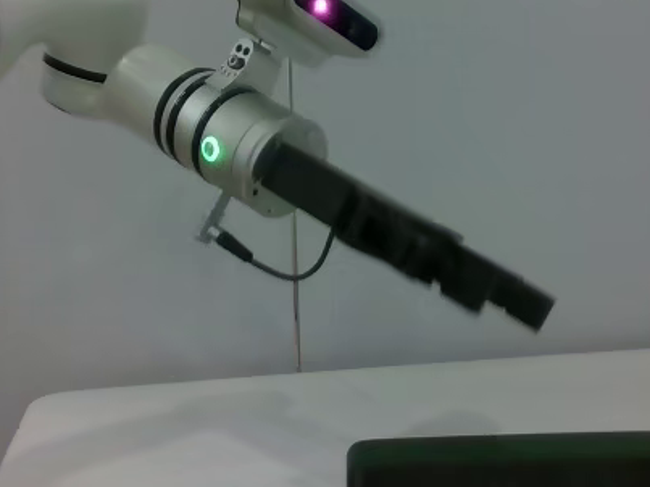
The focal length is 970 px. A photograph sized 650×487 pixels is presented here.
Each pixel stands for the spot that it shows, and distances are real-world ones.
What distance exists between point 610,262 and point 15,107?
0.518 metres

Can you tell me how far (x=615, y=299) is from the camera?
0.873m

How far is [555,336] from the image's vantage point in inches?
34.35

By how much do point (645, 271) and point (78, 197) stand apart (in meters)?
0.494

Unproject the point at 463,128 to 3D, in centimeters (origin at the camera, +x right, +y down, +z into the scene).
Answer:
(11.7, -9.7, 81.8)

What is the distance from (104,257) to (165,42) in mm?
180

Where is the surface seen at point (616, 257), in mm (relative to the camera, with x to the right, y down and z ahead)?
(258, 12, 864)

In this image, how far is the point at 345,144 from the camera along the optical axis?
806 millimetres

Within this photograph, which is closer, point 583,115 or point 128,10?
point 128,10

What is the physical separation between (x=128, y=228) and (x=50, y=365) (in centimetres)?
13.0

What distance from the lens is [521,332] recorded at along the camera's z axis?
866 millimetres

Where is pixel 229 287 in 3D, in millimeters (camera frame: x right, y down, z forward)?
(-80, 37, 819)

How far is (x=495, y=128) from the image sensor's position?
822 millimetres

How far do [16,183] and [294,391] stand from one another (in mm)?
275

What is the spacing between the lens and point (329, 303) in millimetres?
836

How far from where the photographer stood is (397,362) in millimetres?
856

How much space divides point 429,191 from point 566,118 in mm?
133

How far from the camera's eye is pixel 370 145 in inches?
31.88

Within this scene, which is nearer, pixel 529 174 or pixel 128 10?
pixel 128 10

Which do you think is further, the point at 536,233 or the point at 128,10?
the point at 536,233

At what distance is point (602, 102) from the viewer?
83.1cm
